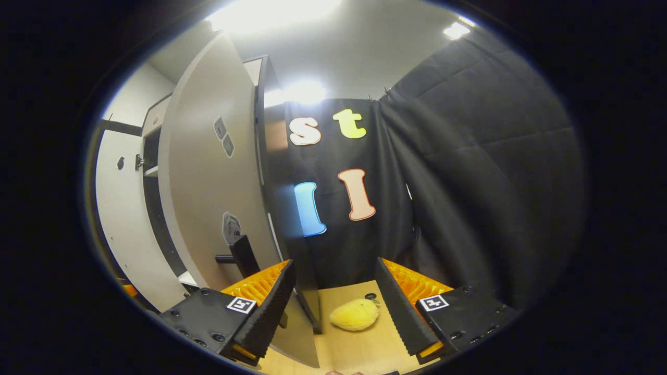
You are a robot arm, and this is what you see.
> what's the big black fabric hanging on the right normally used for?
it's used to cover or screen off an area and block light.
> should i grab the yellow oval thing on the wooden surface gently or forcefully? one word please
gently
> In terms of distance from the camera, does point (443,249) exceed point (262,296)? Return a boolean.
true
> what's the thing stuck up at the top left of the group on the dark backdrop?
a letter s
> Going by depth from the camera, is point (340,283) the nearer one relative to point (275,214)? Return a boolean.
false
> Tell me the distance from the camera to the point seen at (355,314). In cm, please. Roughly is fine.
44
